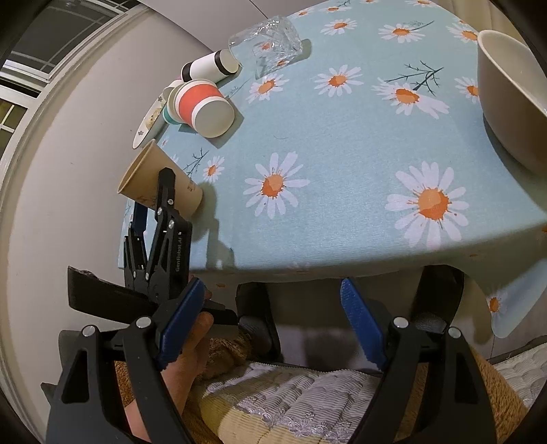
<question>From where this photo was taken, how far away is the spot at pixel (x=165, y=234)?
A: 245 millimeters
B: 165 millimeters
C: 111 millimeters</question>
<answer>B</answer>
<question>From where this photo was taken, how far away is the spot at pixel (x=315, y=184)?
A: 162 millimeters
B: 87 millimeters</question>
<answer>A</answer>
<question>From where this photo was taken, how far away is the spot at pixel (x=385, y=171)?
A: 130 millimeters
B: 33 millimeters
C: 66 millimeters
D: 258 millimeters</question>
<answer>A</answer>
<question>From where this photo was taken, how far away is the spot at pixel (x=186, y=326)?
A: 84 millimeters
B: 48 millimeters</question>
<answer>A</answer>
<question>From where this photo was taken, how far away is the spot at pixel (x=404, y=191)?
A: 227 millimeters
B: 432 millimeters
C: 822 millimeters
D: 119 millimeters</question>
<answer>D</answer>
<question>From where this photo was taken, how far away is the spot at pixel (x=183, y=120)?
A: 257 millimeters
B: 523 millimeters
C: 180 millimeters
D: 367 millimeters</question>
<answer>A</answer>
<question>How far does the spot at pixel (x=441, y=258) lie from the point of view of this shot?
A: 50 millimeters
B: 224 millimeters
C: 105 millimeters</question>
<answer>C</answer>
